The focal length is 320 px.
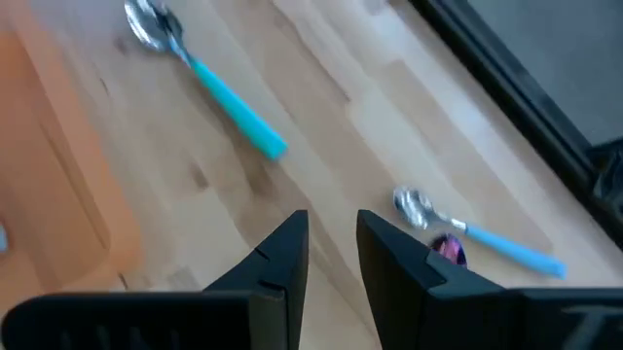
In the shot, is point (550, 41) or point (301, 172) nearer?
point (301, 172)

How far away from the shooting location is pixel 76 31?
0.917 ft

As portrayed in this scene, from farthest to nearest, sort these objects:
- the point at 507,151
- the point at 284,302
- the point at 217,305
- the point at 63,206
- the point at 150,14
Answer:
the point at 507,151, the point at 150,14, the point at 63,206, the point at 284,302, the point at 217,305

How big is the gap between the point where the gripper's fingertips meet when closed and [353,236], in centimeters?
15.5

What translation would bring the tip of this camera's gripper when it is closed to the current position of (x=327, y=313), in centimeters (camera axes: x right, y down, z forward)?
(0.2, 8.7, 12.9)

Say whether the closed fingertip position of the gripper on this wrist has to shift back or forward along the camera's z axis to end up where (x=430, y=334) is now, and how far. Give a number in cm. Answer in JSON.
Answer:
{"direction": "back", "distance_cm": 4.9}

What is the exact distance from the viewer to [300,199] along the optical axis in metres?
0.26

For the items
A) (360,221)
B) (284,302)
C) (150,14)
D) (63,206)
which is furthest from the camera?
(150,14)

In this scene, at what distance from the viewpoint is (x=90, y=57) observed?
274 mm

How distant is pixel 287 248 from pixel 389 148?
22.8cm

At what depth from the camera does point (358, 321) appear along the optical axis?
239 millimetres

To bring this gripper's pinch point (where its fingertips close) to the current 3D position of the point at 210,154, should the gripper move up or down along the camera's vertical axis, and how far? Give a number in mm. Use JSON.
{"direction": "up", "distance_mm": 34}

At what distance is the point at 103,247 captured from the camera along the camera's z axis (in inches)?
9.09

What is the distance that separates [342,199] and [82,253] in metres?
0.20

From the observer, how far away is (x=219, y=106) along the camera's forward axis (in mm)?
277

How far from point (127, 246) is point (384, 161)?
217 mm

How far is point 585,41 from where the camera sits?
0.98m

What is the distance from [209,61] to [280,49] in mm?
67

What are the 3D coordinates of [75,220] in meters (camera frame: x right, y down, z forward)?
(-0.175, 0.035, 0.233)

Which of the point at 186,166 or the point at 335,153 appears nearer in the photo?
the point at 186,166

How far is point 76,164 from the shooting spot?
9.66 inches

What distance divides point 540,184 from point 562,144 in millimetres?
44

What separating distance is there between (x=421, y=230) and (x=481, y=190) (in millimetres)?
73

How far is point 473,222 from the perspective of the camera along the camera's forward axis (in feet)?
0.91

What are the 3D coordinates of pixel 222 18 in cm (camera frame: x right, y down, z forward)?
(-8.5, -14.9, 30.4)

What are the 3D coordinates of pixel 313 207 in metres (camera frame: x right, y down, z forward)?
(0.003, 0.028, 0.261)
